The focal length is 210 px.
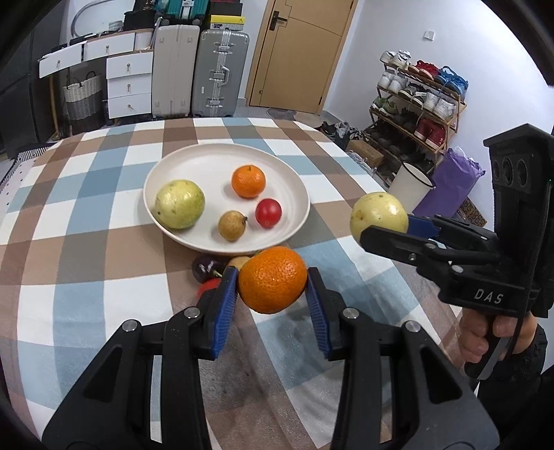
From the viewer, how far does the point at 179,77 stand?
4.283 ft

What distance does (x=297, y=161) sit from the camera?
0.394 m

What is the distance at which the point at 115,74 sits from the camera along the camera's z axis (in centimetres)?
103.6

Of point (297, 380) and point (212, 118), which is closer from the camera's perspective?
point (297, 380)

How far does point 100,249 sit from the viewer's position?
17.8 cm

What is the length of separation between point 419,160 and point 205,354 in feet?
5.884

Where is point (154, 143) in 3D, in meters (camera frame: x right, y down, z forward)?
(-0.218, -0.138, 0.339)

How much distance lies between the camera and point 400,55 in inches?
45.14

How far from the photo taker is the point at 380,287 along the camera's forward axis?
0.231 metres

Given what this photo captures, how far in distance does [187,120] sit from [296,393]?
52.2cm

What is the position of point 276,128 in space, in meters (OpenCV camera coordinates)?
(0.013, -0.217, 0.491)

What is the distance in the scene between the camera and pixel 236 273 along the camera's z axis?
0.385 ft

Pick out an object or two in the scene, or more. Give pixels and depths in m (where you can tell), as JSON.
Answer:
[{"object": "shoe rack", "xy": [419, 100], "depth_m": 1.063}, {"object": "white plate", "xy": [294, 187], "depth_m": 0.290}, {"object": "dark cherry", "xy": [205, 268], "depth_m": 0.177}, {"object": "brown longan", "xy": [232, 226], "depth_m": 0.210}, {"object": "table", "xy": [87, 277]}, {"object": "red tomato", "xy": [268, 213], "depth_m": 0.232}]

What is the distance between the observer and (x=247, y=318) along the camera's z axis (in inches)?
6.95

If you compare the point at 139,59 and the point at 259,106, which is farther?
the point at 259,106

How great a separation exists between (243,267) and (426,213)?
1.537 meters

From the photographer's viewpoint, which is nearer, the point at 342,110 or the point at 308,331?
the point at 308,331

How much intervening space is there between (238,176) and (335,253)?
0.155 meters
